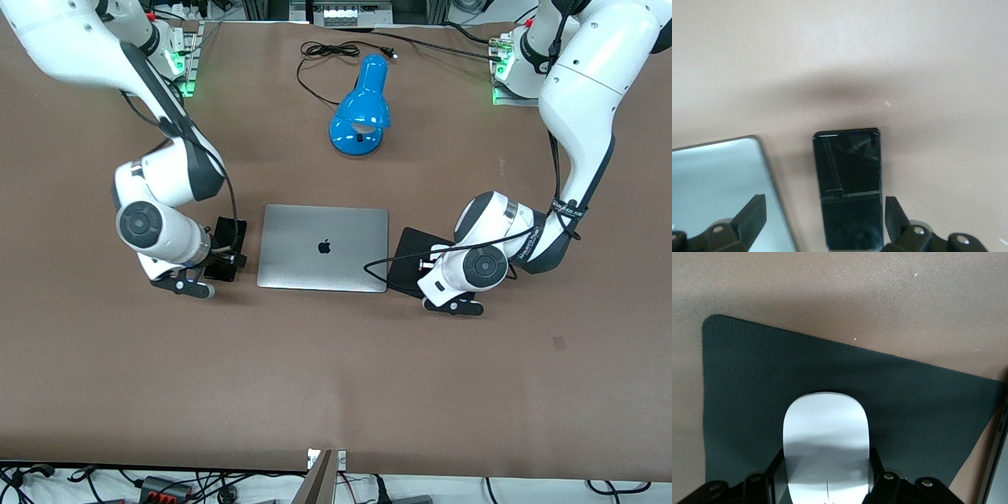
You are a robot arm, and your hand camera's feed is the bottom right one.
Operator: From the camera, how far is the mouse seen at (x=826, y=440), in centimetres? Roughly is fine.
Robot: It's 14 cm away.
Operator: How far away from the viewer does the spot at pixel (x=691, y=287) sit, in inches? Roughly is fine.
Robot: Roughly 5 in from the viewpoint.
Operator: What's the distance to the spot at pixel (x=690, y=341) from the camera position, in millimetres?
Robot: It's 129 mm away.
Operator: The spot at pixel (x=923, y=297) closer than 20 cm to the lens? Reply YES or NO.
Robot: YES
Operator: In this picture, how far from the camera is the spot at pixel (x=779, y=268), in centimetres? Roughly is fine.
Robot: It's about 12 cm away.
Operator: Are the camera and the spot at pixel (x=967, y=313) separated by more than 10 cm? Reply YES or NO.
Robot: YES
